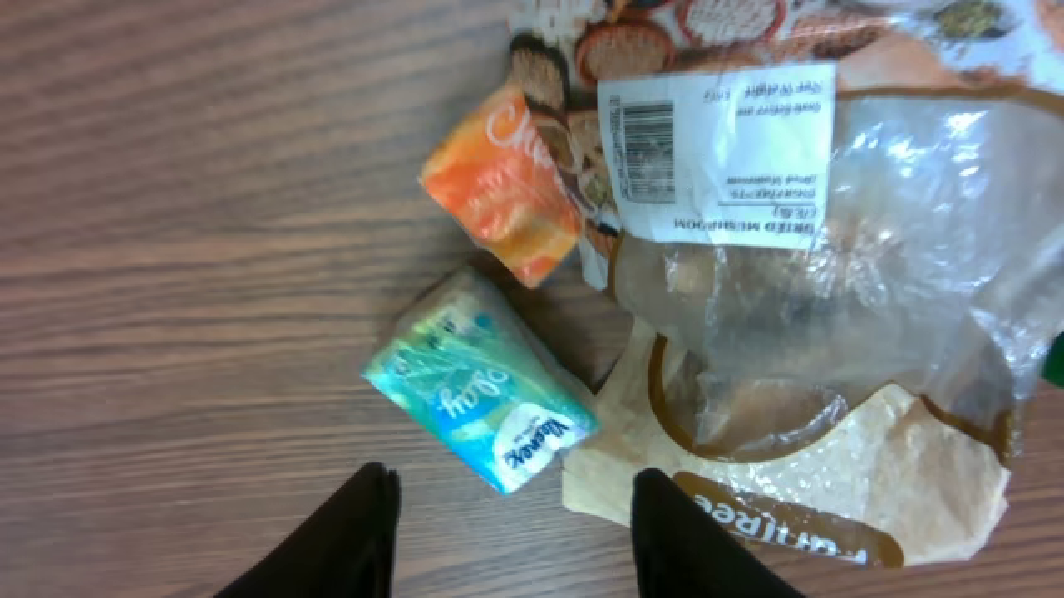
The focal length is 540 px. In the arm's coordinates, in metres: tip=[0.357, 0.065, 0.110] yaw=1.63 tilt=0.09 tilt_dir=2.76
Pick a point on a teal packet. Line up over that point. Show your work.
Teal packet: pixel (463, 367)
Going straight down, the gripper lands at: (516, 285)
Offset right in the picture ≈ -0.018 m
Offset up in the picture ≈ -0.020 m
Picture right, in the arm's axes = (cos(yaw), sin(yaw)) = (cos(1.63), sin(1.63)) = (-0.059, 0.998)
Picture up, in the arm's axes = (-sin(yaw), cos(yaw)) = (-0.998, -0.059)
Move = offset right * picture right + offset up * picture up = -0.018 * (-0.059, 0.998) + (-0.020) * (-0.998, -0.059) = (0.021, -0.017) m
New position = tip + move = (0.357, 0.065) + (0.021, -0.017) = (0.378, 0.048) m
Distance to move = sqrt(0.021^2 + (-0.017)^2) = 0.027 m
Lined up to begin with (within 0.02 m)? 0.027 >= 0.02, so no
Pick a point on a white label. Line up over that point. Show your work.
White label: pixel (715, 138)
Going straight down, the gripper lands at: (516, 285)
Offset right in the picture ≈ 0.043 m
Offset up in the picture ≈ 0.058 m
Picture right, in the arm's axes = (cos(yaw), sin(yaw)) = (cos(1.63), sin(1.63)) = (-0.059, 0.998)
Picture up, in the arm's axes = (-sin(yaw), cos(yaw)) = (-0.998, -0.059)
Move = offset right * picture right + offset up * picture up = 0.043 * (-0.059, 0.998) + 0.058 * (-0.998, -0.059) = (-0.060, 0.039) m
New position = tip + move = (0.357, 0.065) + (-0.060, 0.039) = (0.297, 0.104) m
Distance to move = sqrt((-0.060)^2 + 0.039^2) = 0.072 m
Lined up to begin with (within 0.02 m)? 0.072 >= 0.02, so no
